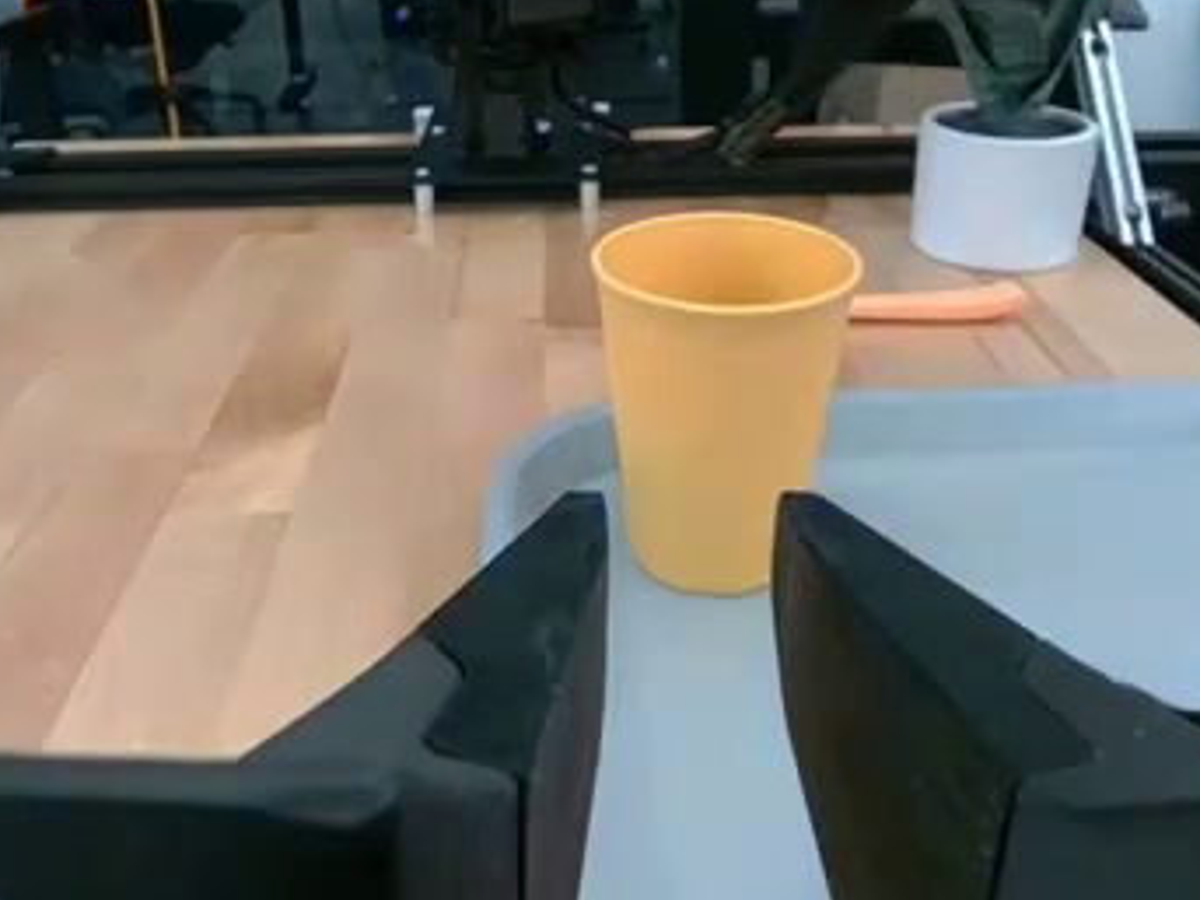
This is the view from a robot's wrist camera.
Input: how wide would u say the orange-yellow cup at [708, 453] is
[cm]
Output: 6.8 centimetres
